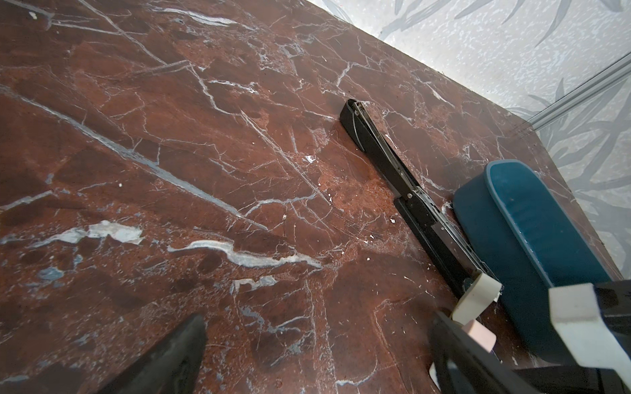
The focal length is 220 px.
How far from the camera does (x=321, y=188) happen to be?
0.256 metres

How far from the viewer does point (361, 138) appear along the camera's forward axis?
30.1 centimetres

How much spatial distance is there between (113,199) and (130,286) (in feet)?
0.208

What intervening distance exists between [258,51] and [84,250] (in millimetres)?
285

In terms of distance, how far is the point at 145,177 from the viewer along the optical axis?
0.186m

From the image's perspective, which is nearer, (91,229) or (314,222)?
(91,229)

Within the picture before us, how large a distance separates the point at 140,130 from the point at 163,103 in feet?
0.123

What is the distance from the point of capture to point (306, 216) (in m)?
0.231

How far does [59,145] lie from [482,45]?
2.561 feet

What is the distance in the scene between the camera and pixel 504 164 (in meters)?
0.334

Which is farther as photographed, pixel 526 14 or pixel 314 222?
pixel 526 14

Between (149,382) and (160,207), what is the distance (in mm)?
144

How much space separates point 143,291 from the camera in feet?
0.506

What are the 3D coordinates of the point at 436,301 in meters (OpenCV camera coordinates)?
(0.136, 0.109, 0.252)

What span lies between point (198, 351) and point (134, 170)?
6.23 inches

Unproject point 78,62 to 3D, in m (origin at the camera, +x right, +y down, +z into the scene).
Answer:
(-0.214, -0.114, 0.204)

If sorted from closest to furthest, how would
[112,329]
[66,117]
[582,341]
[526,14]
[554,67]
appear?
[582,341] → [112,329] → [66,117] → [526,14] → [554,67]

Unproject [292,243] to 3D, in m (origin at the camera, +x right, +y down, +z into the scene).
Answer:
(-0.022, 0.041, 0.212)

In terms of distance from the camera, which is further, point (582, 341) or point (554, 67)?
point (554, 67)

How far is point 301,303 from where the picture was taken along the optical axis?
0.634ft

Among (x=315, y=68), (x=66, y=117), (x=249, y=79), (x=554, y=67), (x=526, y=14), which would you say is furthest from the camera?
(x=554, y=67)

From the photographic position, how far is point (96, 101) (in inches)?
7.72

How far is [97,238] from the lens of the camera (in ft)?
0.513
